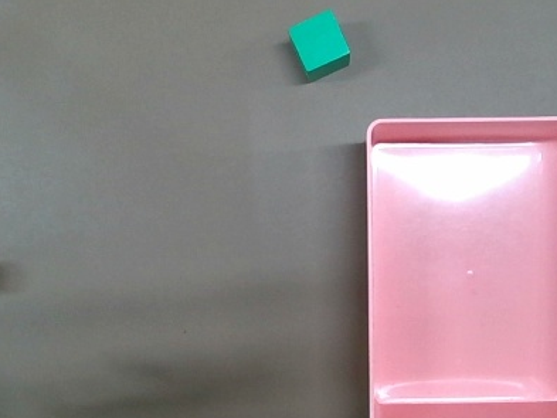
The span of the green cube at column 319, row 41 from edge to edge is 5 cm.
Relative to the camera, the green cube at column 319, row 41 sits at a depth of 56 cm.
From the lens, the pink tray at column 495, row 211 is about 61 cm away.
